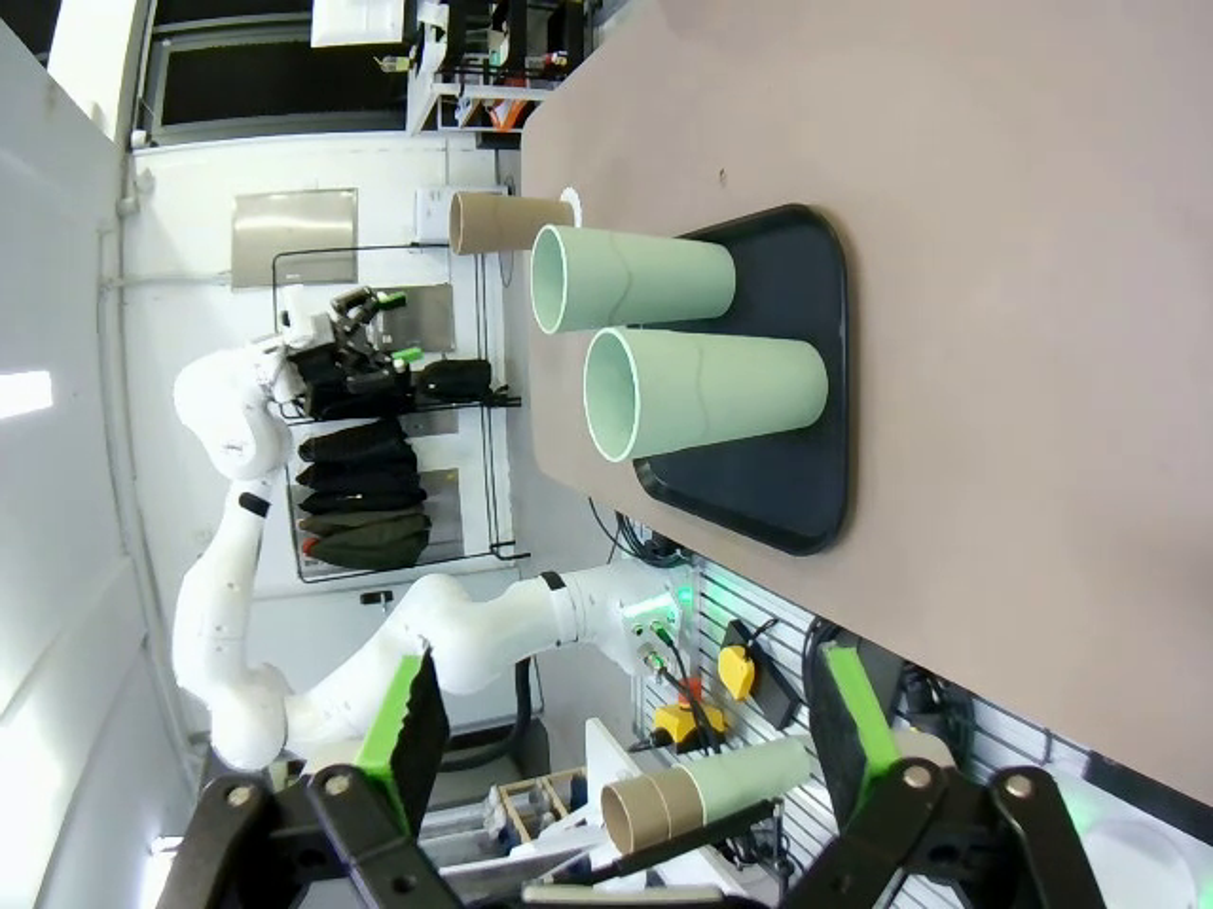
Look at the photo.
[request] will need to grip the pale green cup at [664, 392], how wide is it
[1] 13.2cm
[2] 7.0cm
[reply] [2] 7.0cm
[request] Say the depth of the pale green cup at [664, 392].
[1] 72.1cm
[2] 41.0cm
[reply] [2] 41.0cm
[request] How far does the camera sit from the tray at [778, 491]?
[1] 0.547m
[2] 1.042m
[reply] [1] 0.547m
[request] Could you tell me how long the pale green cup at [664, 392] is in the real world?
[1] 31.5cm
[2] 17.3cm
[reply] [2] 17.3cm
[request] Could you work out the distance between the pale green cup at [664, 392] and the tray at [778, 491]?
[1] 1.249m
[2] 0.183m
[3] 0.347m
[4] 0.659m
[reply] [2] 0.183m
